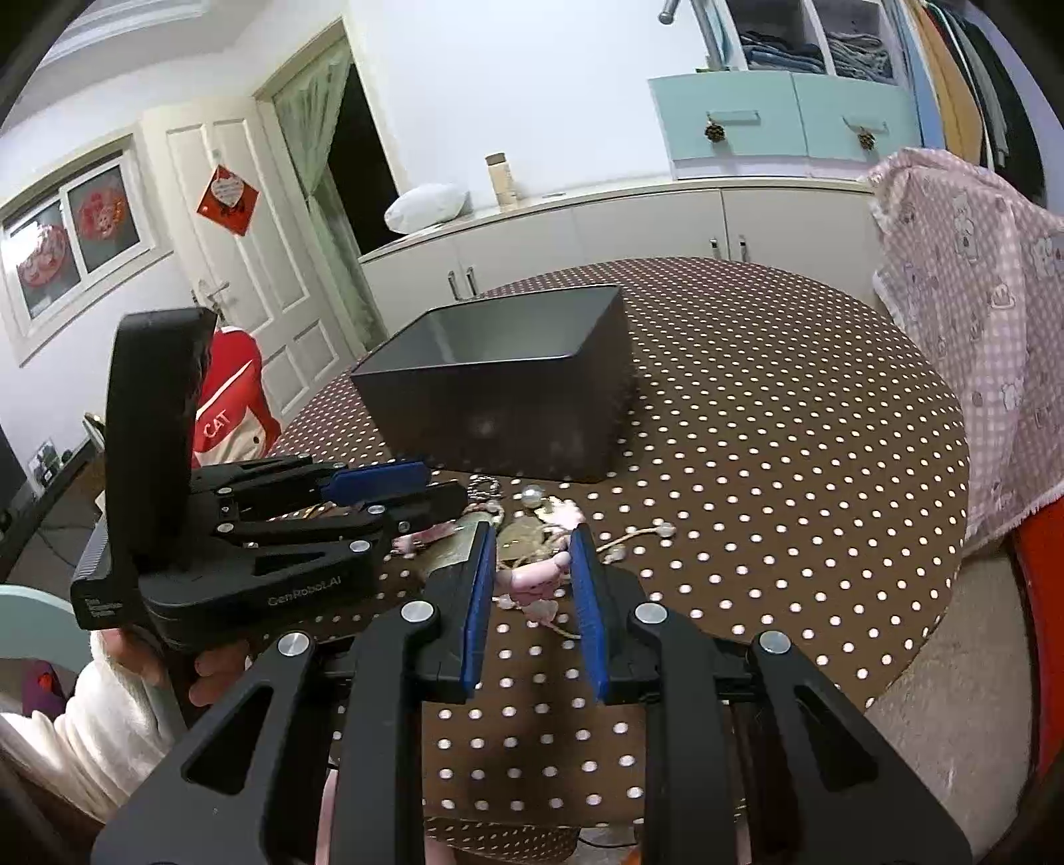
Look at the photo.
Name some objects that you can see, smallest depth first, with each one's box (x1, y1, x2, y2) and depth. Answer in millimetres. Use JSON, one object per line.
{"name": "black plastic box", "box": [352, 285, 633, 482], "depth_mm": 172}
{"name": "white door", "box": [724, 188, 882, 305], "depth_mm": 690}
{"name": "white door", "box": [573, 190, 728, 263], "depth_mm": 824}
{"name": "white door", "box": [453, 209, 586, 295], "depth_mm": 1067}
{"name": "beige bottle", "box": [486, 152, 519, 208], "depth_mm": 1205}
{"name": "white door", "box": [362, 238, 471, 335], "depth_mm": 1232}
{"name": "white plastic bag", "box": [384, 184, 466, 234], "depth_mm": 1297}

